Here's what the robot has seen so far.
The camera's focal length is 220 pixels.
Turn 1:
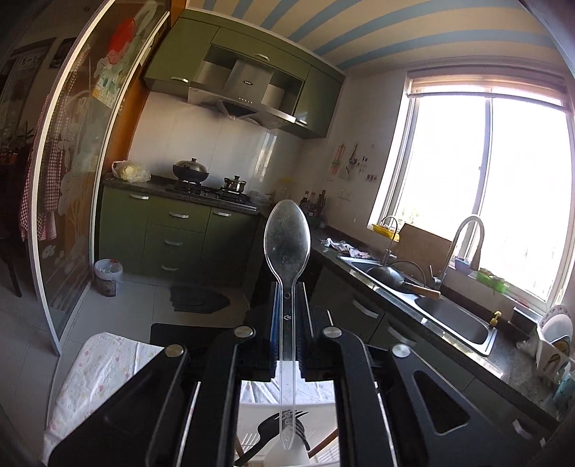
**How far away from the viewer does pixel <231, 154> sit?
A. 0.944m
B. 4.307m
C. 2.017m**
C. 2.017m

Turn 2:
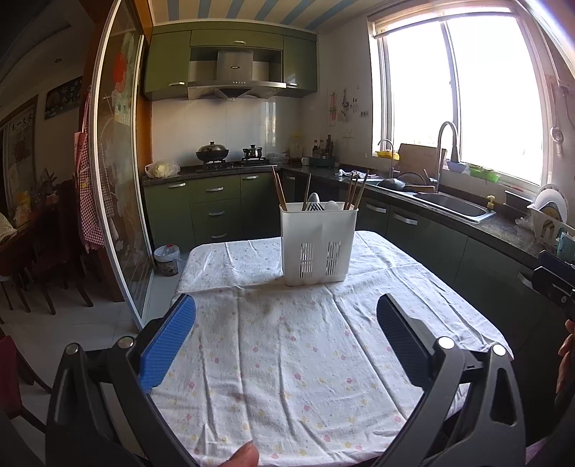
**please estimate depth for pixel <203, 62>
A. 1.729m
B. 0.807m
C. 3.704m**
A. 1.729m

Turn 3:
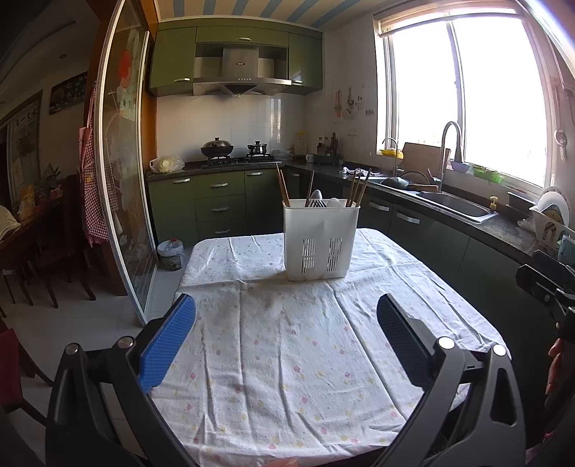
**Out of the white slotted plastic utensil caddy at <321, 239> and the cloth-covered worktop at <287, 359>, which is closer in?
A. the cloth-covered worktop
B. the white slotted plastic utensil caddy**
A. the cloth-covered worktop

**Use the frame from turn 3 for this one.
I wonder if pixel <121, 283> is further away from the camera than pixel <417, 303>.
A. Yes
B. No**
A. Yes

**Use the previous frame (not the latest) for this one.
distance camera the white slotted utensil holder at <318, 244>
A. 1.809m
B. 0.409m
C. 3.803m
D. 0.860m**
B. 0.409m

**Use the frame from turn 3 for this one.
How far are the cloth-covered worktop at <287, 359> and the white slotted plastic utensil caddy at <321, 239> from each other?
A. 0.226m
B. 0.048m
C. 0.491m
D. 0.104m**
A. 0.226m

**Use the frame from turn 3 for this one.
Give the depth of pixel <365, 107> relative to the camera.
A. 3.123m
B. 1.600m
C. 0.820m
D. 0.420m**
B. 1.600m

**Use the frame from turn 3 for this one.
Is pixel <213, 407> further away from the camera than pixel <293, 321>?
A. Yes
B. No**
B. No

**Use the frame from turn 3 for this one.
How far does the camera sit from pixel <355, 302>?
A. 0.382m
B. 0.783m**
A. 0.382m

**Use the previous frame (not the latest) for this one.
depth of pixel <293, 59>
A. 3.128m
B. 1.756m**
B. 1.756m

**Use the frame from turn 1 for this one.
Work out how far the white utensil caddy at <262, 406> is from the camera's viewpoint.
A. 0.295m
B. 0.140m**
B. 0.140m

